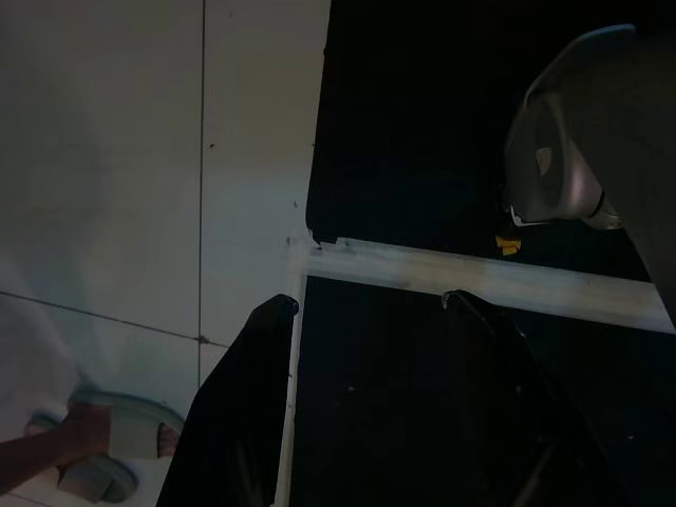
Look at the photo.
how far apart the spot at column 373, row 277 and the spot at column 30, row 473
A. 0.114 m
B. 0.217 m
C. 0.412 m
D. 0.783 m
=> D. 0.783 m
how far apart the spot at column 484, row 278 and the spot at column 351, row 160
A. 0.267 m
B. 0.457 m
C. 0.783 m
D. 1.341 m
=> A. 0.267 m
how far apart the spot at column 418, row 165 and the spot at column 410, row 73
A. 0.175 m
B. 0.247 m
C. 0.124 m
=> C. 0.124 m
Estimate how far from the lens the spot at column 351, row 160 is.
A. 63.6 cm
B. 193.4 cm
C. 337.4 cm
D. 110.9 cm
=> A. 63.6 cm
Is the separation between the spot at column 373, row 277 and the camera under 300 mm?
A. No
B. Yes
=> A. No
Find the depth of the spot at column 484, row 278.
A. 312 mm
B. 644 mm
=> B. 644 mm
